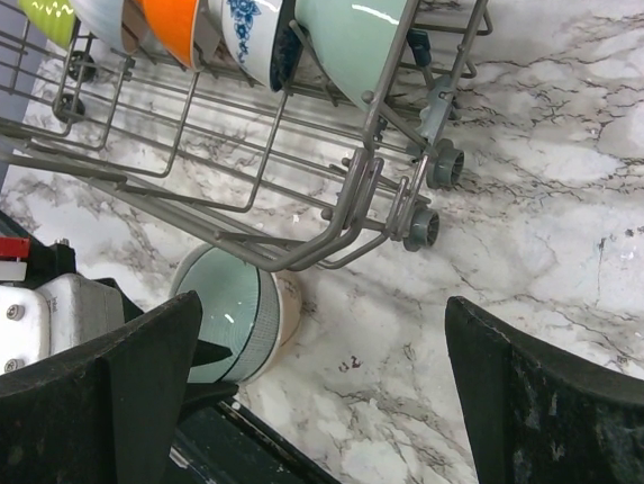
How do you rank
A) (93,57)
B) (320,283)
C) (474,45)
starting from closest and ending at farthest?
(474,45) < (320,283) < (93,57)

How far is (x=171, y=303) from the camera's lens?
0.138 metres

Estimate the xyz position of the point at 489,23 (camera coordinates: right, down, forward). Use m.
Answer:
(0.122, -0.160, 0.318)

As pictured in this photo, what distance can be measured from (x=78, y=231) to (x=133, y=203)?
34.5 cm

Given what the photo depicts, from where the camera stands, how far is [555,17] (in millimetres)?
298

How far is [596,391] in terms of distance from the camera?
0.067 m

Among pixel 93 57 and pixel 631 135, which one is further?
pixel 93 57

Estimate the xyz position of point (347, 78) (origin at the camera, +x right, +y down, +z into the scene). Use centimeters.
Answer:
(1.5, -9.4, 25.3)

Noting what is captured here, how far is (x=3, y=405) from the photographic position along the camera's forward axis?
65 millimetres

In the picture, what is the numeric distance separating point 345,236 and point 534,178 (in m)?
0.168

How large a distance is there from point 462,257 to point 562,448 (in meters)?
0.256

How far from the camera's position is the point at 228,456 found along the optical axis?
406 millimetres

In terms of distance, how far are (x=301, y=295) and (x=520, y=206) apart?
0.612 feet

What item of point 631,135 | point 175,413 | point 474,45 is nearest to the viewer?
point 175,413

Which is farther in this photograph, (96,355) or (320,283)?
(320,283)

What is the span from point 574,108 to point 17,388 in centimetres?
32.7

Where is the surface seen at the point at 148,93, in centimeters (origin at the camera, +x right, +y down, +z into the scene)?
(-19.3, -16.5, 49.9)

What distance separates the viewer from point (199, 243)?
445 mm

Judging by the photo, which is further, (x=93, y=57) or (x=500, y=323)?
(x=93, y=57)

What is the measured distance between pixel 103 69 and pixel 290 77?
0.850 feet

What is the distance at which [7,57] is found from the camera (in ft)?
2.018

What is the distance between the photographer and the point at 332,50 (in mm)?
250

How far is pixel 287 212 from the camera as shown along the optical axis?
39.5 cm
